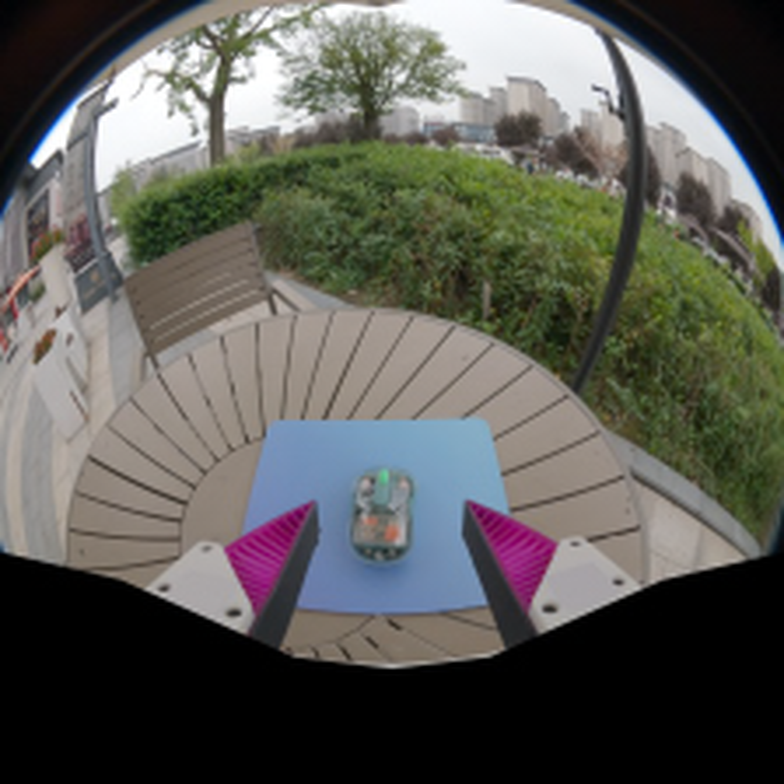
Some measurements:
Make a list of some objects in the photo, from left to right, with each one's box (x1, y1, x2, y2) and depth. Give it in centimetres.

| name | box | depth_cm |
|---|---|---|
| brown slatted chair | [126, 220, 298, 378] | 79.4 |
| blue mouse pad | [242, 420, 508, 612] | 31.3 |

